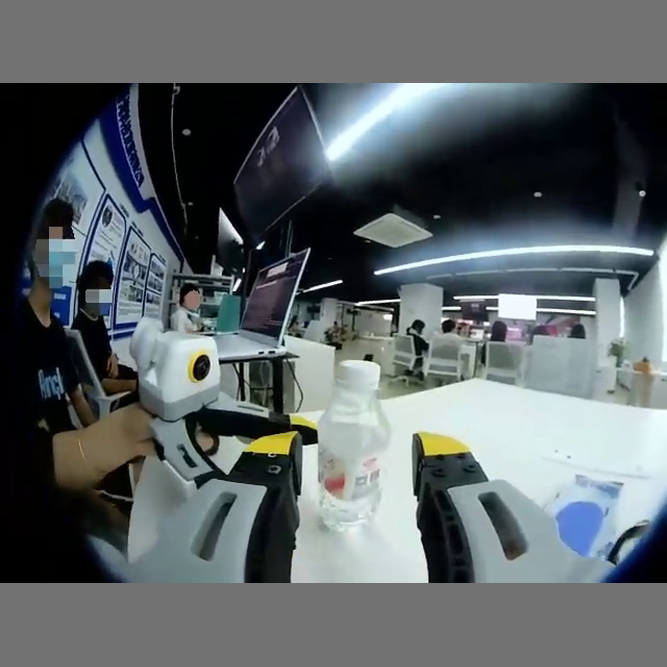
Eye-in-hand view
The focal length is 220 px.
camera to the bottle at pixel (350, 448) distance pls Roughly 0.5 ft from the viewpoint.
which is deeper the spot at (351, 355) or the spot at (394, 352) the spot at (351, 355)
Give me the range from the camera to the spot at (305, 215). Maybe 10.5 ft.
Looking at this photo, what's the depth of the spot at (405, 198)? Roughly 8.2 ft.
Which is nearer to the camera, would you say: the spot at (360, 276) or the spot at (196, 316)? The spot at (196, 316) is nearer the lens.
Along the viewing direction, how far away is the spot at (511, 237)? 8.9 ft or so.
